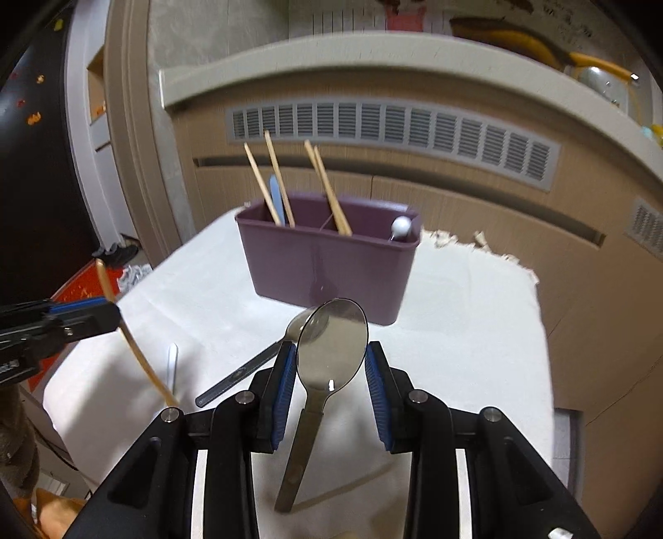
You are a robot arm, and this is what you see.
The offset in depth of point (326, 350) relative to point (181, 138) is -36.0 cm.
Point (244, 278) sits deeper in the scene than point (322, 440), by 15.7 cm.
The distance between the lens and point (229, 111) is 39.8 cm.
